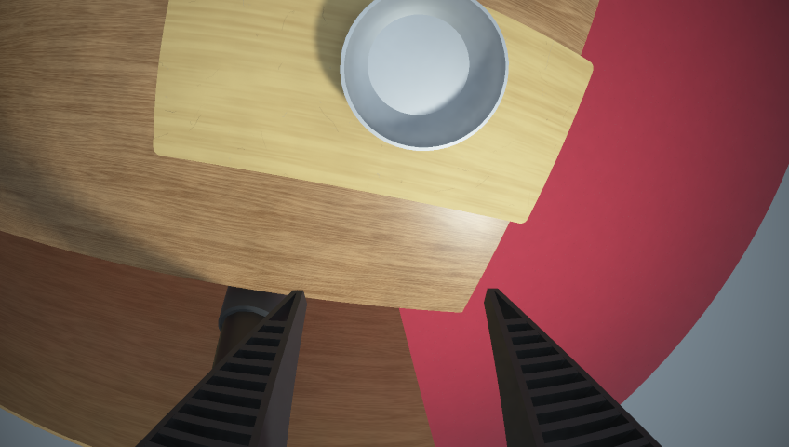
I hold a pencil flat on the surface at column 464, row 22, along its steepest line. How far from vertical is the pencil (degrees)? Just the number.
50
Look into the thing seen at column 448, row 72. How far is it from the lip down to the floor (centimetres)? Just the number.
3.3
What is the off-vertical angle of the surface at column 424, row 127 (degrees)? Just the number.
49
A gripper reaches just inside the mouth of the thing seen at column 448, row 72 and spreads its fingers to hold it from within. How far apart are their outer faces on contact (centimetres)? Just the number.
14.0
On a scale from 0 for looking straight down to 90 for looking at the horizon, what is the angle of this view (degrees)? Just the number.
33
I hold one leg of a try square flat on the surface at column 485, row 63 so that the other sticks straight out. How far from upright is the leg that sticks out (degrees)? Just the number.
44
